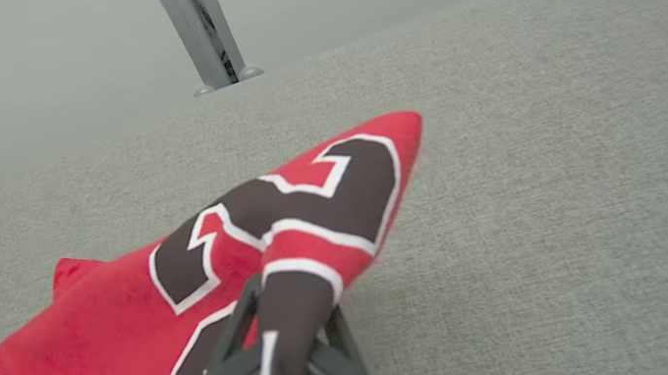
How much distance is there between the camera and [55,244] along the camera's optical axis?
295mm

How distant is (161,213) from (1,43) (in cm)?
51.0

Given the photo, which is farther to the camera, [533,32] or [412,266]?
[533,32]

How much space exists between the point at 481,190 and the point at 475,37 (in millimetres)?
158

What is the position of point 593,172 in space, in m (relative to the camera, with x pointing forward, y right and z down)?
(0.237, 0.118, -0.006)

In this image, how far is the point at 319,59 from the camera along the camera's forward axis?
410 mm

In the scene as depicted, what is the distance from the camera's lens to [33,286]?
0.885ft

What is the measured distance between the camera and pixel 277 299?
78 mm

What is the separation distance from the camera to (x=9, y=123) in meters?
0.682

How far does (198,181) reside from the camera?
12.00 inches

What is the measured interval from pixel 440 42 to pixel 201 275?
0.299m

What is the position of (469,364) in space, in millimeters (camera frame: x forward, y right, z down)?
(181, 50, 66)

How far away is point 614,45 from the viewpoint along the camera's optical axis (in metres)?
0.308

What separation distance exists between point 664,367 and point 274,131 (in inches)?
9.50

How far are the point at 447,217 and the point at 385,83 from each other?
0.134 meters

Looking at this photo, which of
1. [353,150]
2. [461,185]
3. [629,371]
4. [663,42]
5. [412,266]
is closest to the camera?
[353,150]

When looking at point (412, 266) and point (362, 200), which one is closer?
point (362, 200)

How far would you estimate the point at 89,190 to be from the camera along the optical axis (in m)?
0.335

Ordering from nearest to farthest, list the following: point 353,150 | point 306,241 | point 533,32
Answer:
1. point 306,241
2. point 353,150
3. point 533,32

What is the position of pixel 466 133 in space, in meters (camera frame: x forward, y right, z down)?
(0.276, 0.070, -0.028)

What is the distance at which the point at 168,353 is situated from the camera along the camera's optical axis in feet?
0.405

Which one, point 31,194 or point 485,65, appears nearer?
point 485,65

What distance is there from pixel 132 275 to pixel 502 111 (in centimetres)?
22.3
